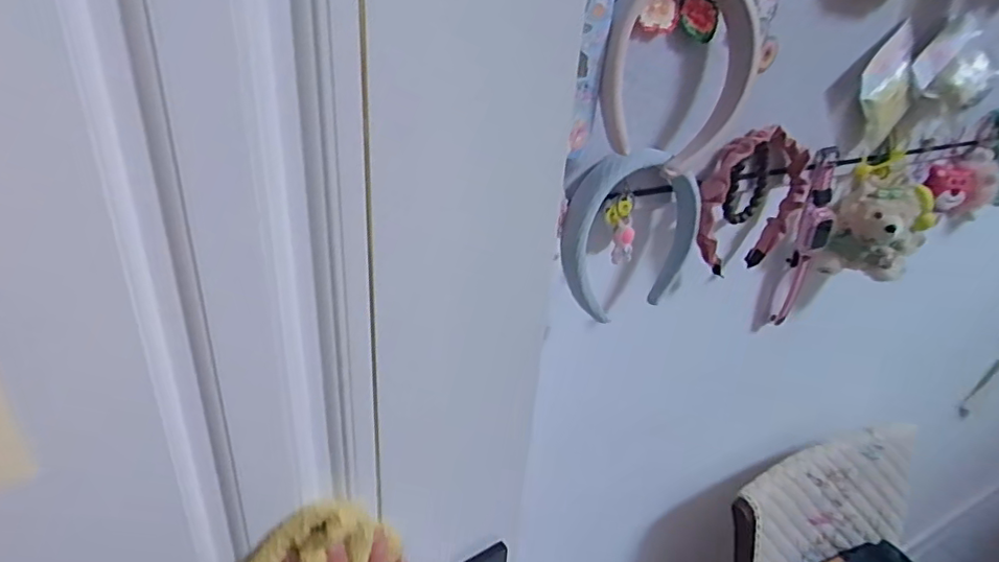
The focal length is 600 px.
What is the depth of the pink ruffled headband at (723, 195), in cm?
61.1
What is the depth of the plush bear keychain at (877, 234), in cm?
70.5
